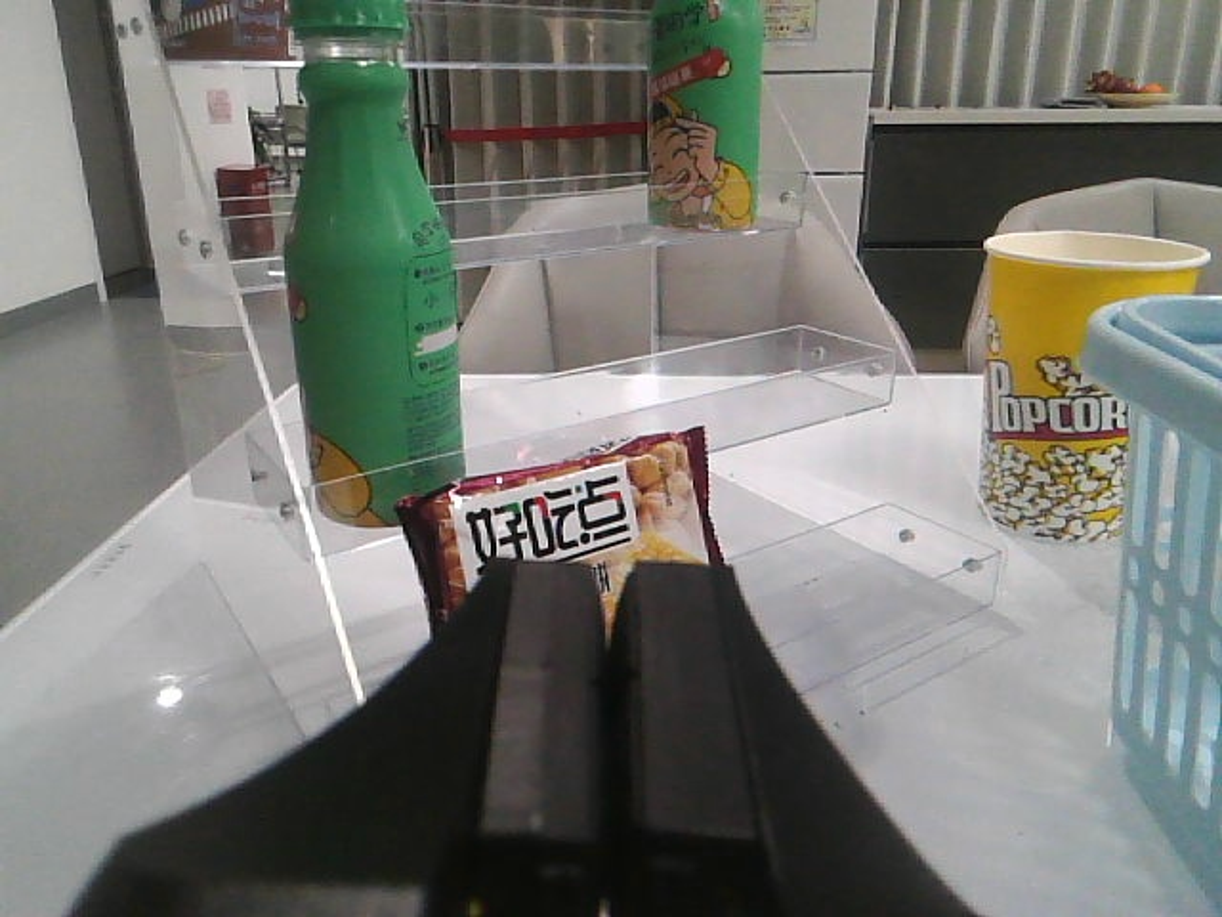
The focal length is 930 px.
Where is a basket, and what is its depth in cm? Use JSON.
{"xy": [1156, 344], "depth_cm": 32.2}
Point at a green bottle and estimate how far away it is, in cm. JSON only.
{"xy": [367, 247], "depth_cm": 34.9}
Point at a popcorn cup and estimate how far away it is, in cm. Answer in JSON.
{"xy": [1054, 449], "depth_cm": 56.6}
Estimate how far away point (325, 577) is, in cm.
33.7
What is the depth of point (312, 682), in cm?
45.6
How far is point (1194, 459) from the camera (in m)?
0.31
